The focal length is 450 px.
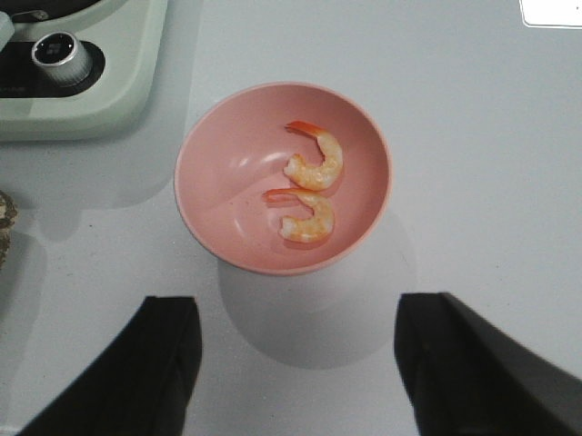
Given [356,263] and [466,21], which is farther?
[466,21]

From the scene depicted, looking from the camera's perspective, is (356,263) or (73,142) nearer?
(356,263)

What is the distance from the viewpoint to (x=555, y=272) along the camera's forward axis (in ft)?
0.984

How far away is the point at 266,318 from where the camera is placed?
29.9 cm

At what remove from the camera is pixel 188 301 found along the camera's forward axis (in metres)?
0.102

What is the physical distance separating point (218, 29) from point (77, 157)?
16.9cm

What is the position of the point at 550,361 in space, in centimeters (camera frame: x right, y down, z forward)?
(16.1, 9.4, 27.7)

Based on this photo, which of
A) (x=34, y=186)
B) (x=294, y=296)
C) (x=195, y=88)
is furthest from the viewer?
(x=195, y=88)

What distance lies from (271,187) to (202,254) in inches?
2.73

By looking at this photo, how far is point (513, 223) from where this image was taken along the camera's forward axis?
31.6 centimetres

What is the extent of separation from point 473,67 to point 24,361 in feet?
1.316

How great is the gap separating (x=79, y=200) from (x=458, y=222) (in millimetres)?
282

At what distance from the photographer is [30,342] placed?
0.301m

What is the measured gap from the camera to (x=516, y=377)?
7.4 cm

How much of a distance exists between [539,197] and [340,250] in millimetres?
163

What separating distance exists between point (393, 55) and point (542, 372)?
352mm

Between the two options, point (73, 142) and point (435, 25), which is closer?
point (73, 142)

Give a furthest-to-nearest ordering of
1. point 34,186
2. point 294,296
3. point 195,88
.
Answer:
point 195,88
point 34,186
point 294,296

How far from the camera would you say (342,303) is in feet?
0.984

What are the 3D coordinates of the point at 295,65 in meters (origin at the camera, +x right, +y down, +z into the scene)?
(0.006, -0.123, 0.388)

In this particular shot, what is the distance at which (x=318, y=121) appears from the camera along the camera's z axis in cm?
32.0

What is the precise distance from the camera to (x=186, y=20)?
1.369ft

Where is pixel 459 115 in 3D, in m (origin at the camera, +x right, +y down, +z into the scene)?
(0.136, -0.073, 0.357)
